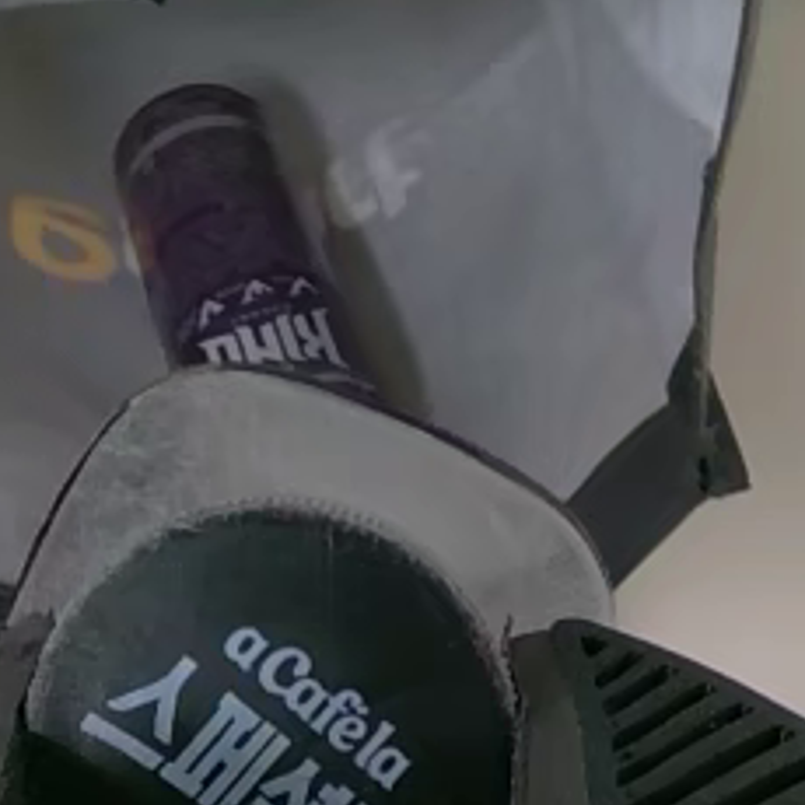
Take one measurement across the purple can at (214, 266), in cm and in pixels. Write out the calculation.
Actual size ~ 5.0 cm
Edge pixels: (147, 293), (306, 231)
Apparent size = sqrt((306 - 147)**2 + (293 - 231)**2) = 171 px
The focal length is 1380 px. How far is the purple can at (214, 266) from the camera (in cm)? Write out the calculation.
Distance from the camera = focal length * actual size / apparent size = 1380 * 5.0 / 171 = 40.4 cm
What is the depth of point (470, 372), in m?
0.387
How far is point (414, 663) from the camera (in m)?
0.105
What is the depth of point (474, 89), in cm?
43.8
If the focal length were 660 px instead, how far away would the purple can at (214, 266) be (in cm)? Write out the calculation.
Distance from the camera = focal length * actual size / apparent size = 660 * 5.0 / 171 = 19.3 cm
